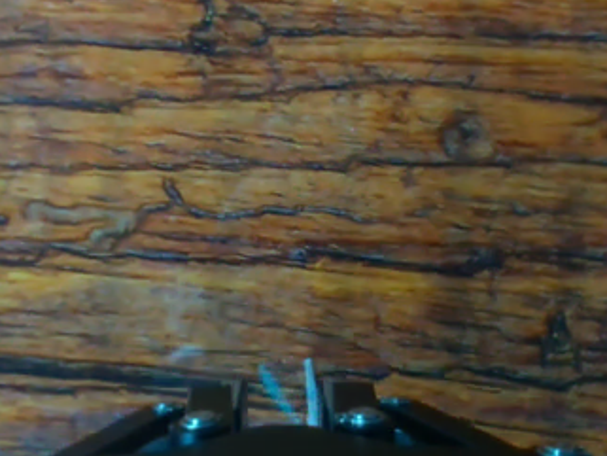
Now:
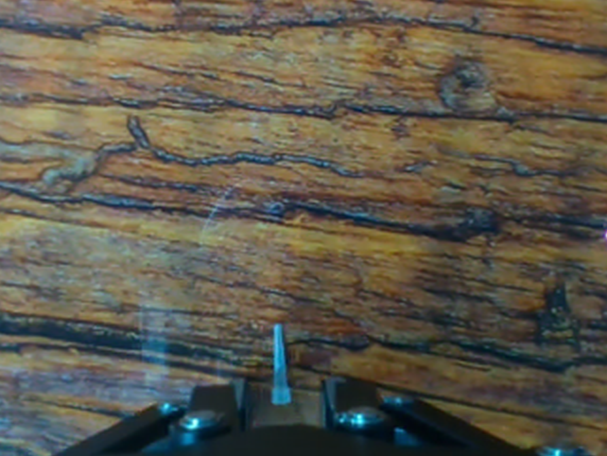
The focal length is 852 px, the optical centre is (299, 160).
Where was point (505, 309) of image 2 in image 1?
[511, 336]
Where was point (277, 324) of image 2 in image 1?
[305, 359]
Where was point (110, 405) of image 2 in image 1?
hidden
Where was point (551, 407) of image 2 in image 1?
[557, 423]
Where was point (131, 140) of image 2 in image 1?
[167, 200]
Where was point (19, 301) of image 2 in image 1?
[72, 349]
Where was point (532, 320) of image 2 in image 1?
[536, 345]
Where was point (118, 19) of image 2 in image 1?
[151, 93]
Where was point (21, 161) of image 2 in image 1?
[71, 223]
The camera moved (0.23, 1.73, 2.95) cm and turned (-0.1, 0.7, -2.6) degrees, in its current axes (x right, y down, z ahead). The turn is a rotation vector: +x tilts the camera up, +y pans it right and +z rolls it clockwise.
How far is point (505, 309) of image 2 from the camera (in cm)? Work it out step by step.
In image 1: (511, 336)
Lens distortion: small
With the camera's turn undone = (511, 336) rotated by (0.1, -0.7, 2.6) degrees = (492, 343)
Parallax in y = 343 − 309 = 34 px
Pixels from centre = 343 − 160 = 183 px
Depth = (focal length × move down − pixels from centre × move ahead) / parallax = (852 × 1.73 − 183 × 2.95) / 34 = (1473.96 − 539.85) / 34 = 934.11 / 34 = 27.5 cm
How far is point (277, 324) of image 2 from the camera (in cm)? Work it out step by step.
In image 1: (305, 359)
Lens distortion: small
With the camera's turn undone = (305, 359) rotated by (0.1, -0.7, 2.6) degrees = (286, 357)
Parallax in y = 357 − 324 = 33 px
Pixels from centre = 357 − 160 = 197 px
Depth = (focal length × move down − pixels from centre × move ahead) / parallax = (852 × 1.73 − 197 × 2.95) / 33 = (1473.96 − 581.15) / 33 = 892.81 / 33 = 27.1 cm
